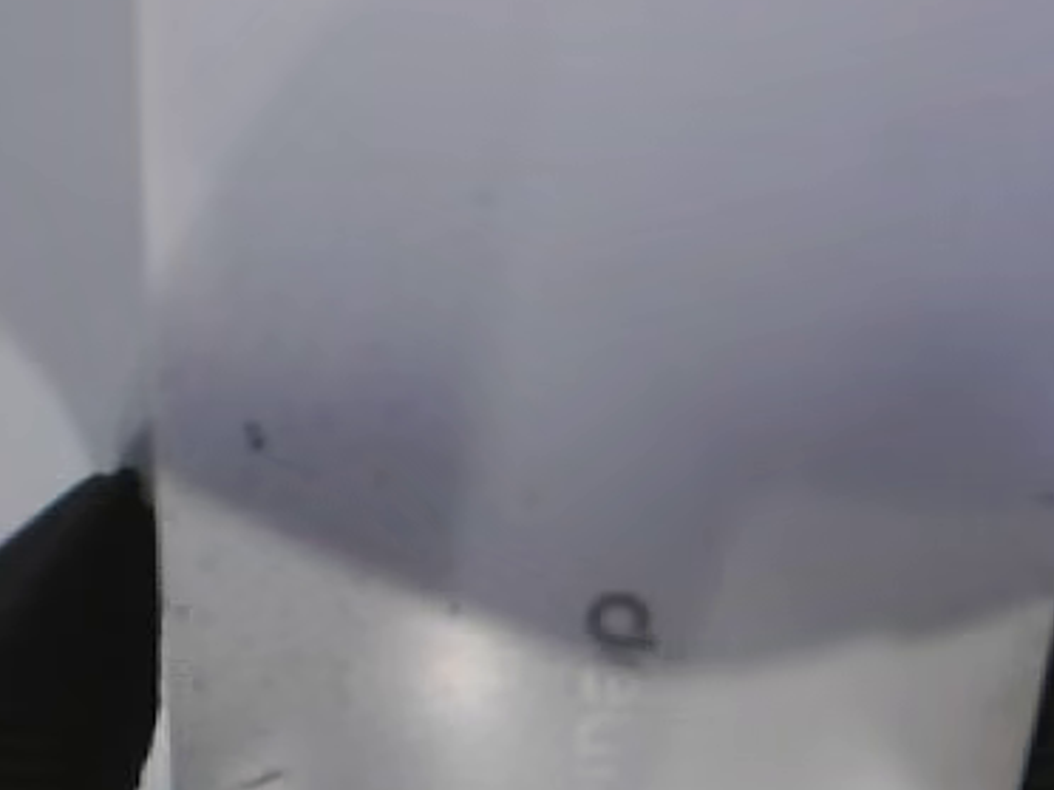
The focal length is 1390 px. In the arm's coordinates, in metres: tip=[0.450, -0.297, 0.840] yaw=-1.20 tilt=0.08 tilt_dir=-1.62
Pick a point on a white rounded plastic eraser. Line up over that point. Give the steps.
White rounded plastic eraser: at (644, 205)
Spot straight below the gripper: (548, 556)
Error right in the image: about 0.005 m
Error up in the image: about 0.041 m
Image right, in the arm's axes = (cos(yaw), sin(yaw)) = (cos(-1.20), sin(-1.20)) = (0.362, -0.932)
Image up, in the arm's axes = (-sin(yaw), cos(yaw)) = (0.932, 0.362)
Move = error right * image right + error up * image up = 0.005 * (0.362, -0.932) + 0.041 * (0.932, 0.362) = (0.040, 0.010) m
New position = tip + move = (0.450, -0.297) + (0.040, 0.010) = (0.490, -0.287) m
Length of the move = sqrt(0.040^2 + 0.010^2) = 0.041 m
Lined up before moving (within 0.02 m)? 0.041 >= 0.02, so no
